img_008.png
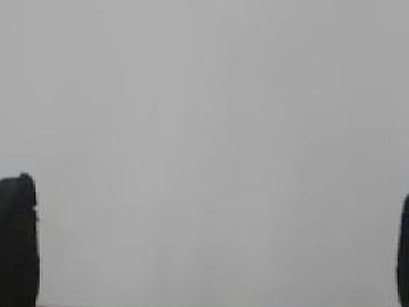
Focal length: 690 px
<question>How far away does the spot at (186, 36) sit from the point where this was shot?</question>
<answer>Approximately 439 mm.</answer>
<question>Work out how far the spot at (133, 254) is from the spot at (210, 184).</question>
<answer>Approximately 56 mm.</answer>
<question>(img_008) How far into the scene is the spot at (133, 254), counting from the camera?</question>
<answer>Approximately 375 mm.</answer>
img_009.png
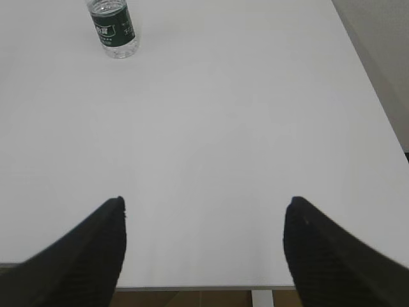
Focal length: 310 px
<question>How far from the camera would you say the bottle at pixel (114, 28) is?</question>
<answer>Approximately 496 mm.</answer>
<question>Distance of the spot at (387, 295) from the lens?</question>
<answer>Approximately 61 mm.</answer>
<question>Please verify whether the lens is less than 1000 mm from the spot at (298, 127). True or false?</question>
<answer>True.</answer>
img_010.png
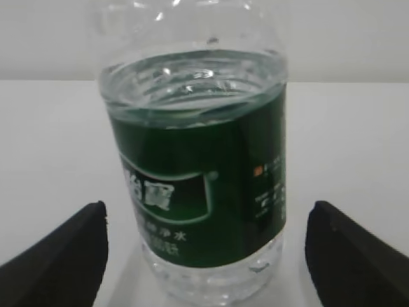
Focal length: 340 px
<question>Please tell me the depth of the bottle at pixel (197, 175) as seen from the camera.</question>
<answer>Approximately 99 mm.</answer>
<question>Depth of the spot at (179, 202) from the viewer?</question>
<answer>Approximately 106 mm.</answer>
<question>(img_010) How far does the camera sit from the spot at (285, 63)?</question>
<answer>Approximately 327 mm.</answer>
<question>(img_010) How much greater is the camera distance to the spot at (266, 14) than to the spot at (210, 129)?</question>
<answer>Approximately 211 mm.</answer>
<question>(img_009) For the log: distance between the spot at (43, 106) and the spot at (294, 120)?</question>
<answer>Approximately 368 mm.</answer>
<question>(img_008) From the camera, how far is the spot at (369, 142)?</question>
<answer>Approximately 392 mm.</answer>
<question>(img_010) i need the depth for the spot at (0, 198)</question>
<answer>Approximately 204 mm.</answer>
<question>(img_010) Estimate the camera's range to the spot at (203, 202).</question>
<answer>Approximately 104 mm.</answer>
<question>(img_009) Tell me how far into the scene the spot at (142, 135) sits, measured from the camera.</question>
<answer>Approximately 432 mm.</answer>
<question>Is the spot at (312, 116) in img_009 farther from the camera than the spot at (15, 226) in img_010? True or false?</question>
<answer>True.</answer>
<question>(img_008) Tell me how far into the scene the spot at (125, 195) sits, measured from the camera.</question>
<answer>Approximately 391 mm.</answer>
